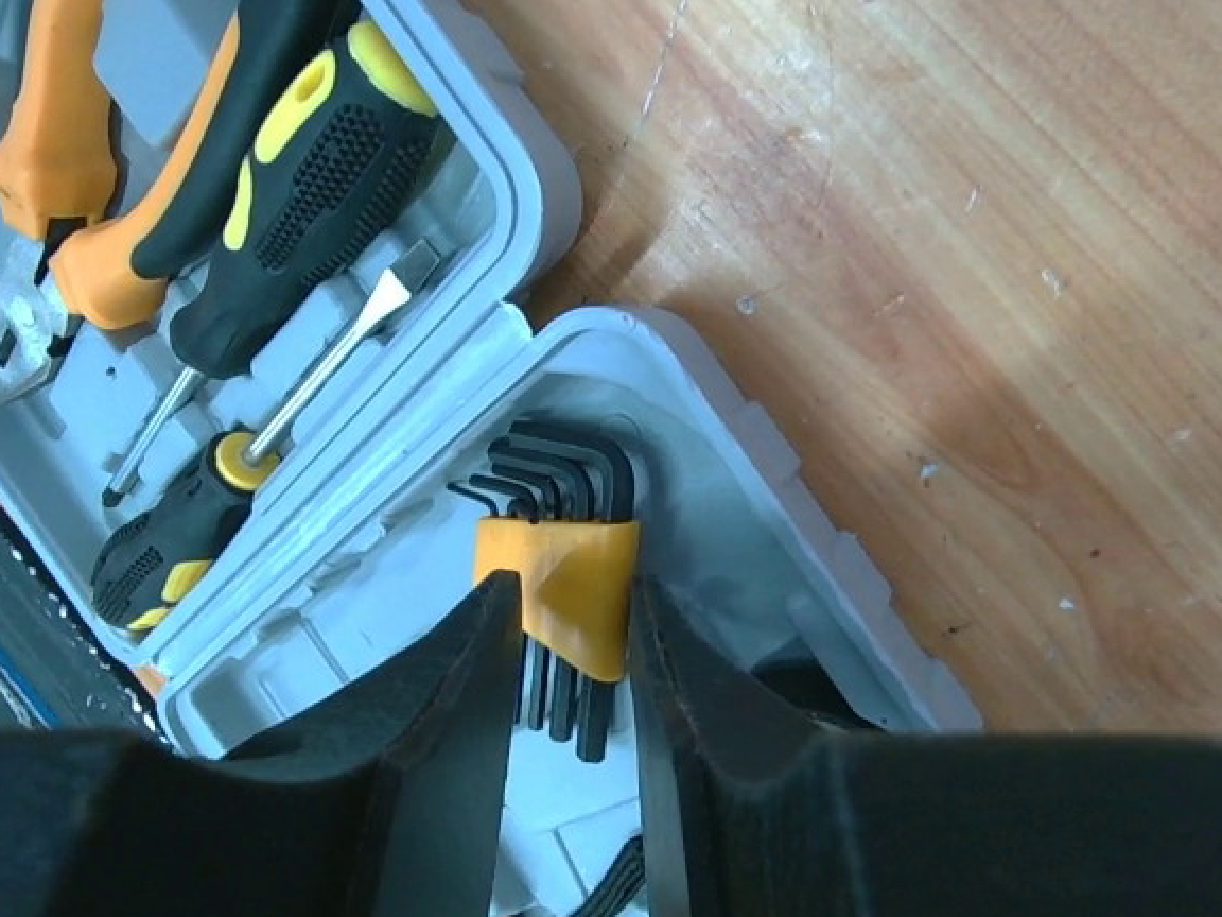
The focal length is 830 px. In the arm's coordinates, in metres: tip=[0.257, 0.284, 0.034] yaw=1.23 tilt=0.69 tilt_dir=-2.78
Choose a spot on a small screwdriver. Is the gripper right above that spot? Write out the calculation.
Small screwdriver: at (155, 559)
Spot straight below the gripper: (573, 593)
Offset right in the picture ≈ -0.117 m
Offset up in the picture ≈ -0.018 m, ignoring height (the point only appears above the landing spot because of the viewpoint)
Picture right, in the arm's axes = (cos(yaw), sin(yaw)) = (cos(1.23), sin(1.23)) = (0.334, 0.942)
Picture up, in the arm's axes = (-sin(yaw), cos(yaw)) = (-0.942, 0.334)
Move = offset right × picture right + offset up × picture up = -0.117 × (0.334, 0.942) + (-0.018) × (-0.942, 0.334) = (-0.022, -0.116) m
Goal = tip + move = (0.257, 0.284) + (-0.022, -0.116) = (0.235, 0.168) m
Distance to move = √((-0.022)² + (-0.116)²) = 0.118 m
Lined up (within 0.02 m)? 0.118 ≥ 0.02, so no
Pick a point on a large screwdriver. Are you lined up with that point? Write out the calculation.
Large screwdriver: at (329, 170)
Spot straight below the gripper: (573, 593)
Offset right in the picture ≈ -0.042 m
Offset up in the picture ≈ 0.071 m
Picture right, in the arm's axes = (cos(yaw), sin(yaw)) = (cos(1.23), sin(1.23)) = (0.334, 0.942)
Picture up, in the arm's axes = (-sin(yaw), cos(yaw)) = (-0.942, 0.334)
Move = offset right × picture right + offset up × picture up = -0.042 × (0.334, 0.942) + 0.071 × (-0.942, 0.334) = (-0.081, -0.016) m
Goal = tip + move = (0.257, 0.284) + (-0.081, -0.016) = (0.176, 0.268) m
Distance to move = √((-0.081)² + (-0.016)²) = 0.083 m
Lined up (within 0.02 m)? 0.083 ≥ 0.02, so no
